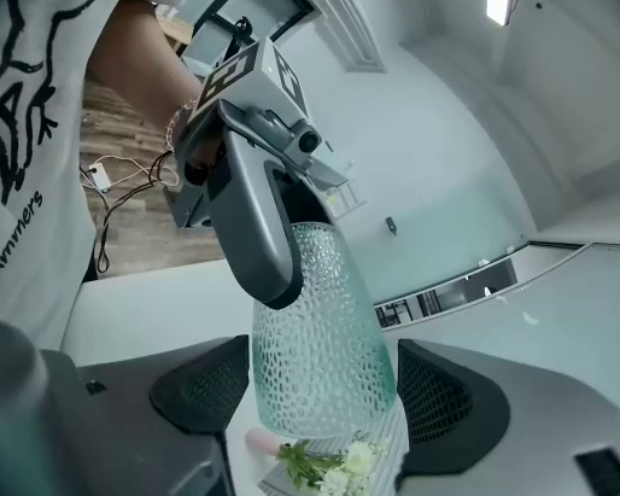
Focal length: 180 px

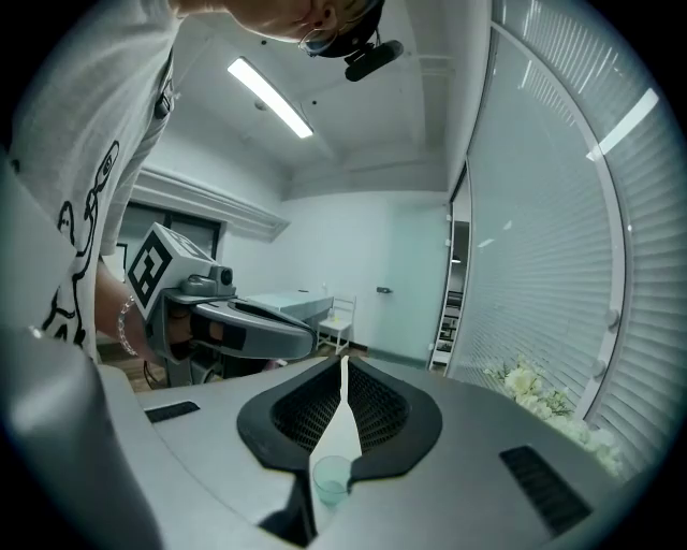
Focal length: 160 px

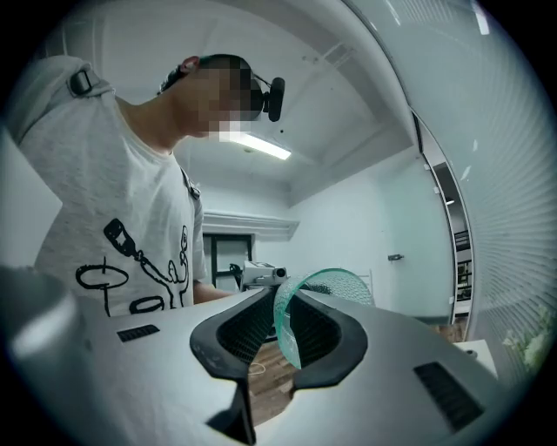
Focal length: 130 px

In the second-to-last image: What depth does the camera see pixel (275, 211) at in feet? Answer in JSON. {"value_ft": 9.6}
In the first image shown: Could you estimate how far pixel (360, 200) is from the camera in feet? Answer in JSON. {"value_ft": 6.9}
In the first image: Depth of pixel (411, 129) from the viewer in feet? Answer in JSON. {"value_ft": 5.5}
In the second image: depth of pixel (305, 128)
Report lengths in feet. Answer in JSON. {"value_ft": 4.8}
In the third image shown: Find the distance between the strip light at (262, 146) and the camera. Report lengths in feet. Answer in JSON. {"value_ft": 5.9}
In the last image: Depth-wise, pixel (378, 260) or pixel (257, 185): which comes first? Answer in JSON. {"value": "pixel (378, 260)"}
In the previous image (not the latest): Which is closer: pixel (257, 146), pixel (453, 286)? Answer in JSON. {"value": "pixel (257, 146)"}
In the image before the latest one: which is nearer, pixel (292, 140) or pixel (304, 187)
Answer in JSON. {"value": "pixel (292, 140)"}
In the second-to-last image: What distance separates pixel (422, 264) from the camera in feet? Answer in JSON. {"value_ft": 6.4}
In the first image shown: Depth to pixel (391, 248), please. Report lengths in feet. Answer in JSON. {"value_ft": 6.3}
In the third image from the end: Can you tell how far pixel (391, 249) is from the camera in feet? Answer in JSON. {"value_ft": 6.3}
